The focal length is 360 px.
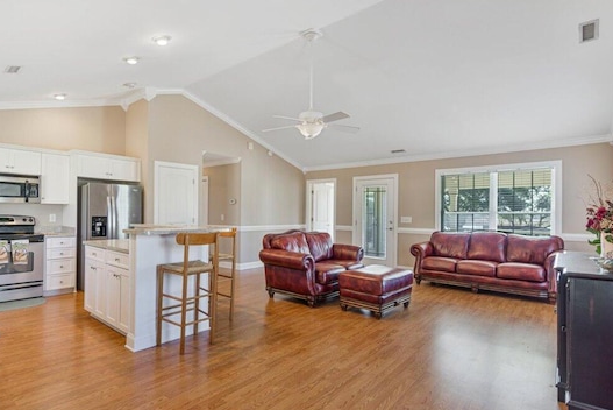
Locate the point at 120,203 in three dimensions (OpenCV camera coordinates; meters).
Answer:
(-2.96, -0.03, 5.50)

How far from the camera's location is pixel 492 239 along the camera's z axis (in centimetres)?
628

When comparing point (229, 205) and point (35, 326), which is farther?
point (229, 205)

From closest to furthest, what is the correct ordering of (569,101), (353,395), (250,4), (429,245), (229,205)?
(353,395) < (250,4) < (569,101) < (429,245) < (229,205)

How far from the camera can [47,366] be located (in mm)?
2656

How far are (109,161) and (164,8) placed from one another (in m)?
3.25

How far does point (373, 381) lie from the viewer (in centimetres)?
263

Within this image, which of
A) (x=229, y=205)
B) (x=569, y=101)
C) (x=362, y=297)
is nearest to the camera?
(x=362, y=297)

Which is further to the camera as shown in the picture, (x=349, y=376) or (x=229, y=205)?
(x=229, y=205)

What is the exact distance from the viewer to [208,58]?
488 centimetres

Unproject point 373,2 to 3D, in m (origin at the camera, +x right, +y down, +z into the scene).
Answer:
(0.69, -2.09, 3.87)

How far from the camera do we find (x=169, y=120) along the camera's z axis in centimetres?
623

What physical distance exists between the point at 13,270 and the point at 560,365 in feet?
19.5

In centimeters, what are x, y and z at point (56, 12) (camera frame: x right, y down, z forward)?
(-203, -156, 285)

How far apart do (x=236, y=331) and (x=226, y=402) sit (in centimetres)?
138

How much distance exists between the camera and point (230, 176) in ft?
25.9

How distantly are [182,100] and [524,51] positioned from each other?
205 inches

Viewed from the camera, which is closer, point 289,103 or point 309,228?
point 289,103

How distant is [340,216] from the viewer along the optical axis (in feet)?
29.4

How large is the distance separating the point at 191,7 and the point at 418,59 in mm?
2917

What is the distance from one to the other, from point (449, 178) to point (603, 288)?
219 inches

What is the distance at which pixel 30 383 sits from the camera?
2.37 meters

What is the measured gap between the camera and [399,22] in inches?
164
